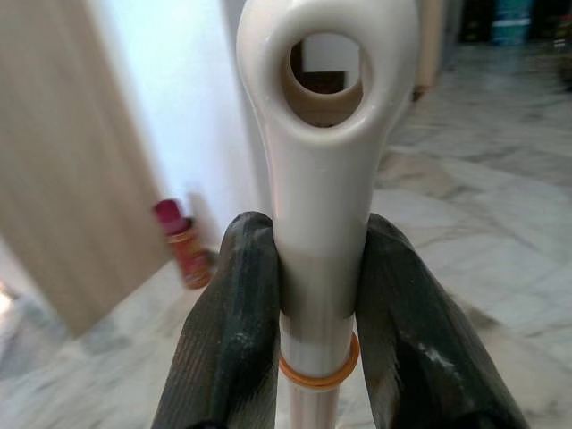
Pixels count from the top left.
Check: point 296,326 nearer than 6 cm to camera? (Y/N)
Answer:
N
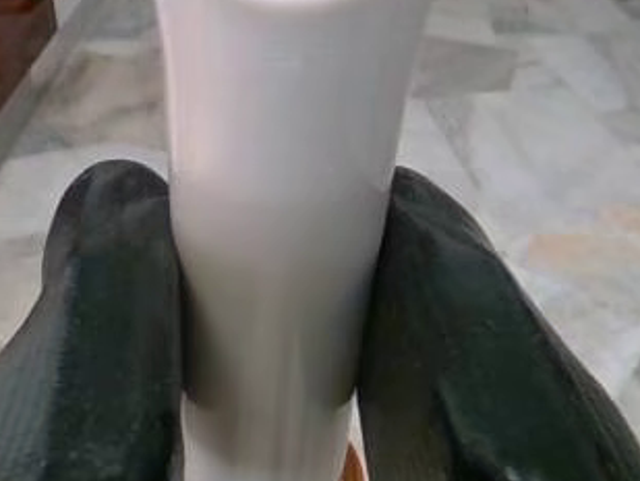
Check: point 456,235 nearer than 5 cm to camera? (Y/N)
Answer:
N
